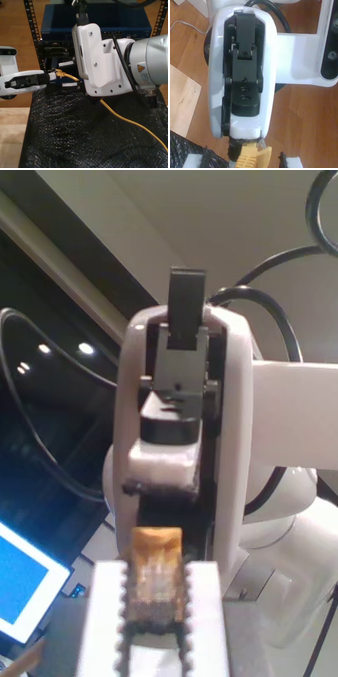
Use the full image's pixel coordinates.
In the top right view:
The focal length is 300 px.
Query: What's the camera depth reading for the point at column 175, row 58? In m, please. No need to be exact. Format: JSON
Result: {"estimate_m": 1.7}
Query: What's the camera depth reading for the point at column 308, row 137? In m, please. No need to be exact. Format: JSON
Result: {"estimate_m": 2.4}
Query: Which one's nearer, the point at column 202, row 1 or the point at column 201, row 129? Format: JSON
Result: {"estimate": "point at column 201, row 129"}
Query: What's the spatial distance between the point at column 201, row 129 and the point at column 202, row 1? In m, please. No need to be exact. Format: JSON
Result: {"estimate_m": 0.8}
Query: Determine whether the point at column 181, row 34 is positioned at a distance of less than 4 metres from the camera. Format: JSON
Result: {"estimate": true}
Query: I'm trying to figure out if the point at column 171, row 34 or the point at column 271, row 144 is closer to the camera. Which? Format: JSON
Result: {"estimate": "point at column 171, row 34"}
